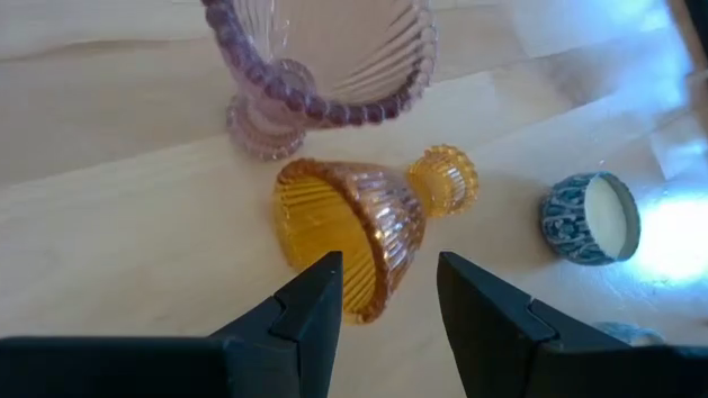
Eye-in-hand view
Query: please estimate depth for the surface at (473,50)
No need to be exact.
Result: about 26cm
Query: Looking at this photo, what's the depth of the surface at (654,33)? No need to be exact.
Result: about 38cm
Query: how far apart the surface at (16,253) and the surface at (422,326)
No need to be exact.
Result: about 18cm
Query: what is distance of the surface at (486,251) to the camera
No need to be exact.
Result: about 23cm
